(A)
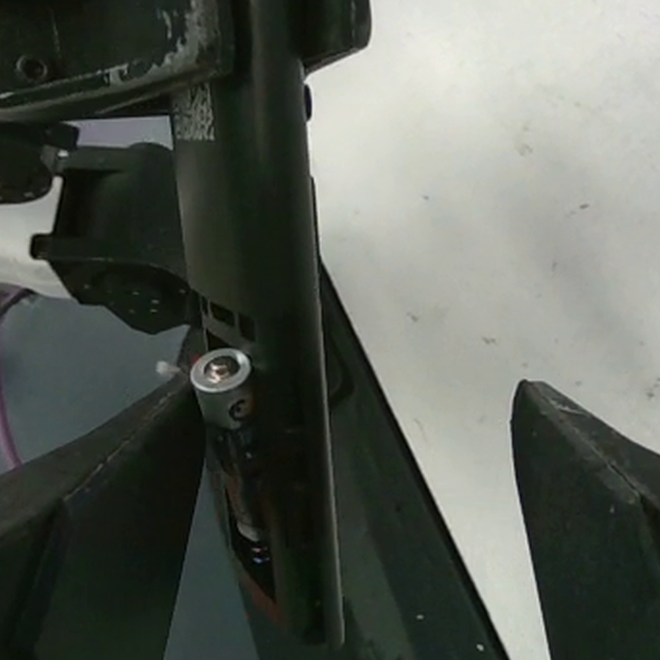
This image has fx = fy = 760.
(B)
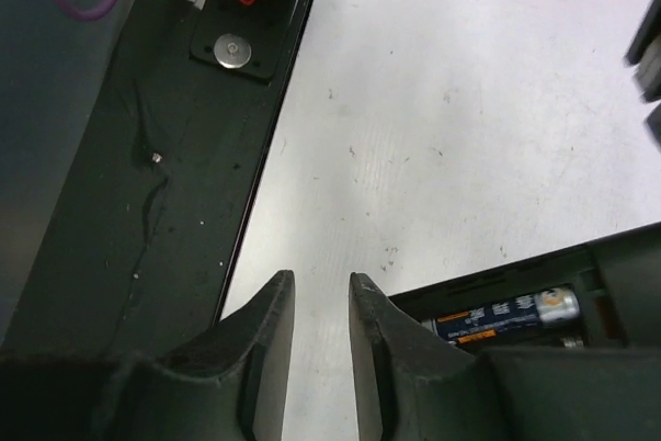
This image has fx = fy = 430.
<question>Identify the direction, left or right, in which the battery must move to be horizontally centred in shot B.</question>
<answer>Left.</answer>
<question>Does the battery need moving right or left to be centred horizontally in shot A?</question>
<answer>Right.</answer>
